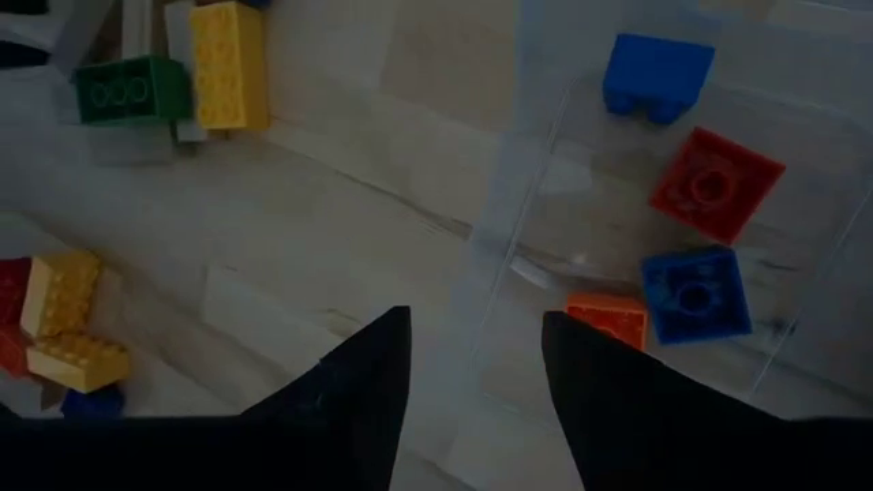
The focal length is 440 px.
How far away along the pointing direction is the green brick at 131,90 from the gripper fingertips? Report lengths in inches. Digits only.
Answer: 6
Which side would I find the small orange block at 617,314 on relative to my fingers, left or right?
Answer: right
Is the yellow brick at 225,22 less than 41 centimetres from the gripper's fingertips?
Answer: Yes.
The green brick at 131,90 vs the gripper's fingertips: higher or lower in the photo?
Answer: Higher.
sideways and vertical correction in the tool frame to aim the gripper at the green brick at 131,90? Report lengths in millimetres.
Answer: 178 left, then 52 up
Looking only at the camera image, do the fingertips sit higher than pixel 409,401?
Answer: Yes.
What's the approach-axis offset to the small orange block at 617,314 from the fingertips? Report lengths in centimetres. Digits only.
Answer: 6
